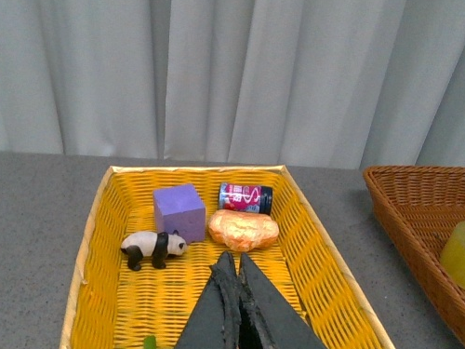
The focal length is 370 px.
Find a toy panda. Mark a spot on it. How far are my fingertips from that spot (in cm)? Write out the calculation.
Where the fingertips would meet: pixel (232, 264), depth: about 10.2 cm
Toy panda: pixel (142, 244), depth: about 45.4 cm
Forward = object depth - fingertip depth = 45.4 - 10.2 = 35.2 cm
Right of the fingertips: about -7.4 cm
Down from the fingertips: about 4.0 cm
Distance = sqrt(forward^2 + right^2 + down^2) = sqrt(35.2^2 + (-7.4)^2 + 4.0^2) = 36.2 cm
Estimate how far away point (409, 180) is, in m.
0.609
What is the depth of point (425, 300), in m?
0.459
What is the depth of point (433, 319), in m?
0.436
